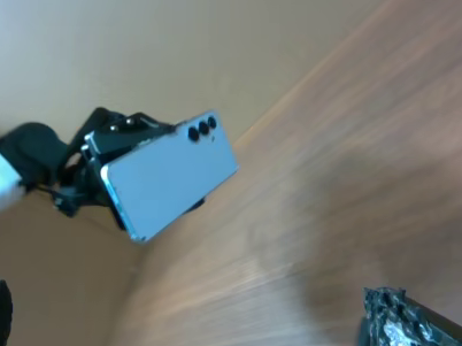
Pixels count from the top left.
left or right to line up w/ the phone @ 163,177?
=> Measured against the claw, the phone @ 163,177 lies left.
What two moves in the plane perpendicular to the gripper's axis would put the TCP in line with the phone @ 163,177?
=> To center the phone @ 163,177 on the tool axis, the gripper moves 2.6 centimetres left and 7.1 centimetres down.
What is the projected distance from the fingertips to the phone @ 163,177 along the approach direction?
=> The gripper's remaining advance to be level with the phone @ 163,177 is 21.7 centimetres.
